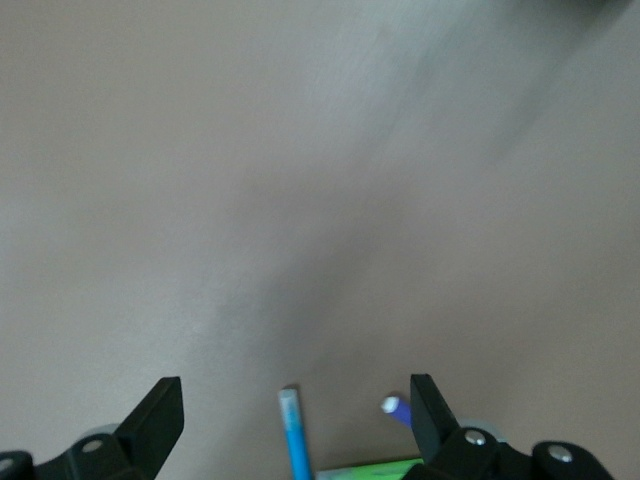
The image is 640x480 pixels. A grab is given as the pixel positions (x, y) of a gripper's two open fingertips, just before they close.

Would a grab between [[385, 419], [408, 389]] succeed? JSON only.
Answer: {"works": true}

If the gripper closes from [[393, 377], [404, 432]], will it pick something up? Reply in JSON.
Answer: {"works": true}

